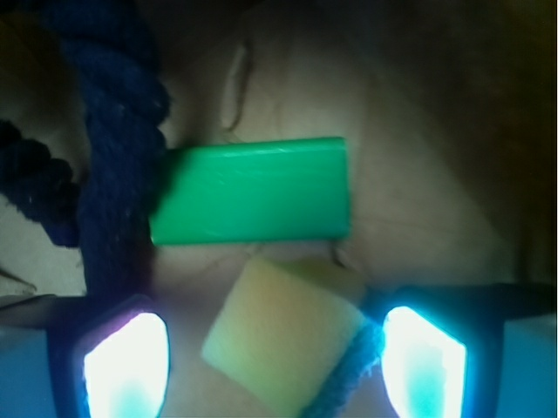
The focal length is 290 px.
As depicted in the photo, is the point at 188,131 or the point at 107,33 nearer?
the point at 107,33

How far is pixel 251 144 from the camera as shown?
8.4 centimetres

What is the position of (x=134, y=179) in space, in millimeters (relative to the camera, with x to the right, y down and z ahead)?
(-32, -8, 70)

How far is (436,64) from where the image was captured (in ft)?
0.290

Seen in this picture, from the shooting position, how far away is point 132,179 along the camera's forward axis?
7.0 cm

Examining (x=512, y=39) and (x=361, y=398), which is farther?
(x=361, y=398)

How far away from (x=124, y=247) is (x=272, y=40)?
8.1 cm

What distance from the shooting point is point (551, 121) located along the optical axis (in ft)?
0.269

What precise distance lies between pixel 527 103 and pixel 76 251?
0.161 metres

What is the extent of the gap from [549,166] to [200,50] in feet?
0.402

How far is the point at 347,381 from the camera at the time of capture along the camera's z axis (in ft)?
0.265

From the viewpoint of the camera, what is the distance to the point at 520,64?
0.080m

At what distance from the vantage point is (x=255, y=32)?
0.093 metres

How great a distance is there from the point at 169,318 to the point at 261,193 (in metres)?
0.058

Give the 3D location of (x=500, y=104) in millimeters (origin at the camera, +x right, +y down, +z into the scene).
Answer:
(76, -35, 86)

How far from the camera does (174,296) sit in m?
0.102

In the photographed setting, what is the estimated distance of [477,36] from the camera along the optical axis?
0.267 feet

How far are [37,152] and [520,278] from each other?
158 mm

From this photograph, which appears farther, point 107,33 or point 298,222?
point 298,222

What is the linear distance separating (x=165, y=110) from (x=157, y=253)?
57 millimetres

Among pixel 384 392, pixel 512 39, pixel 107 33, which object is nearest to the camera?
pixel 107 33

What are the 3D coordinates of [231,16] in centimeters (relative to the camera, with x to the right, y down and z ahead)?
(-1.1, -6.5, 9.1)

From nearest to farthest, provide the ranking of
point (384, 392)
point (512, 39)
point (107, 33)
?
point (107, 33)
point (512, 39)
point (384, 392)
